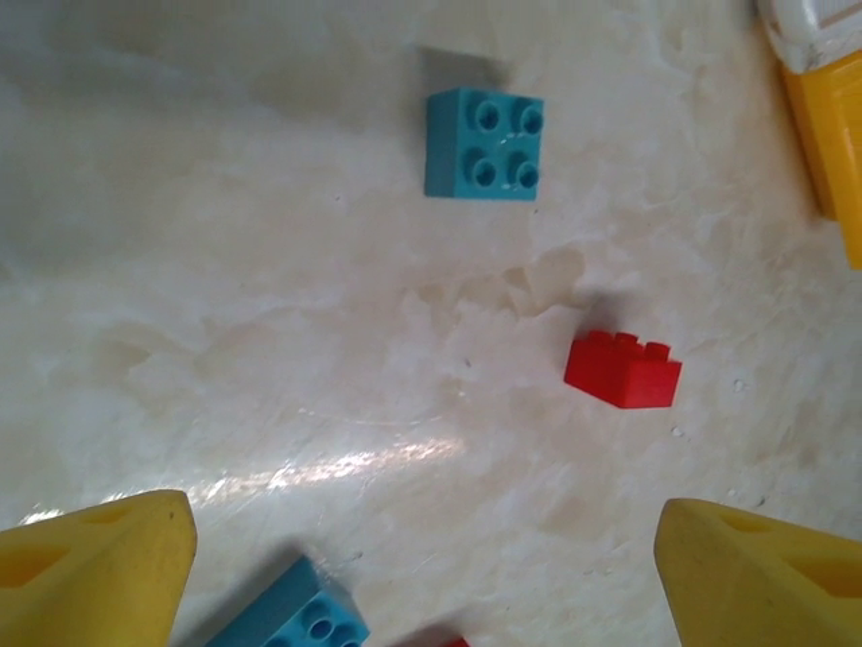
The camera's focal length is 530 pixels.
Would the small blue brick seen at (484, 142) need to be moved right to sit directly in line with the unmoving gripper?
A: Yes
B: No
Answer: B
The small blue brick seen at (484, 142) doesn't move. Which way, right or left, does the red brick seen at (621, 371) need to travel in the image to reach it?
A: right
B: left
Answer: B
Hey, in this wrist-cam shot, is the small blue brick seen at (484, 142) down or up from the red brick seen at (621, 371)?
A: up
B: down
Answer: A
